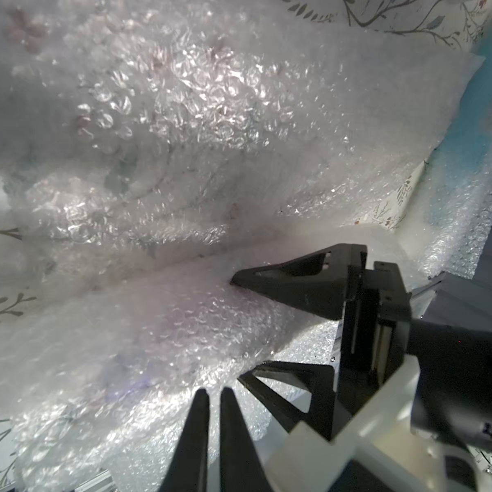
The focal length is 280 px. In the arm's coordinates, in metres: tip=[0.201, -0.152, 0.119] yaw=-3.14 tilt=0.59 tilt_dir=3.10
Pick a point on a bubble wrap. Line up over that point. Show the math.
Bubble wrap: pixel (463, 178)
Where the gripper would land: (119, 262)
Error right in the picture ≈ 0.391 m
Error up in the picture ≈ -0.001 m
Picture right, in the arm's axes = (cos(yaw), sin(yaw)) = (cos(-3.14), sin(-3.14)) = (-1.000, -0.002)
Picture up, in the arm's axes = (-sin(yaw), cos(yaw)) = (0.002, -1.000)
Move = error right * picture right + error up * picture up = 0.391 * (-1.000, -0.002) + (-0.001) * (0.002, -1.000) = (-0.391, 0.000) m
Target = tip + move = (0.201, -0.152) + (-0.391, 0.000) = (-0.190, -0.152) m
Length of the move = sqrt((-0.391)^2 + 0.000^2) = 0.391 m
Lined up to begin with (within 0.02 m)? 0.391 >= 0.02, so no
